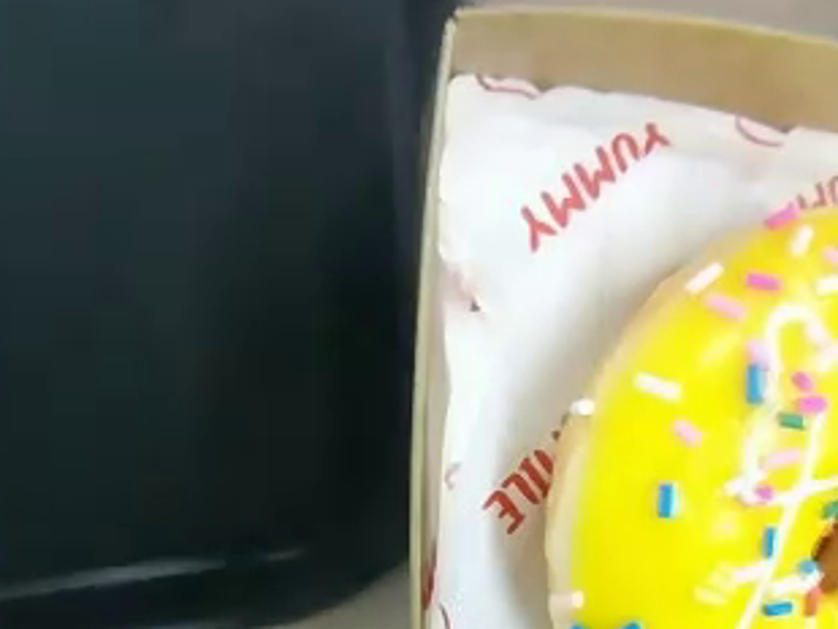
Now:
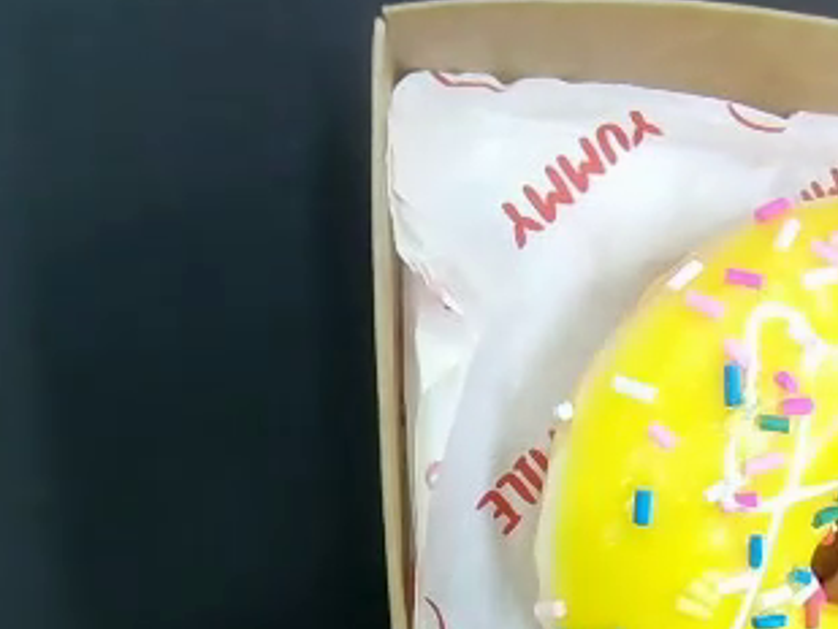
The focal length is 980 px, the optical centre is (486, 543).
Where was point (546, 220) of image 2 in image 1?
moved
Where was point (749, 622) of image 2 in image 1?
moved
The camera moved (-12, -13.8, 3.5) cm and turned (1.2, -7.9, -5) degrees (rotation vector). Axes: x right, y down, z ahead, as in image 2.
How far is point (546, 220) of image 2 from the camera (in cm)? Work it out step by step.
Same point in image 1: it moved, so can't triangulate
Depth ≈ 12.9 cm
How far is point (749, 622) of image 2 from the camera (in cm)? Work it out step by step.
Same point in image 1: it moved, so can't triangulate
Depth ≈ 11.9 cm
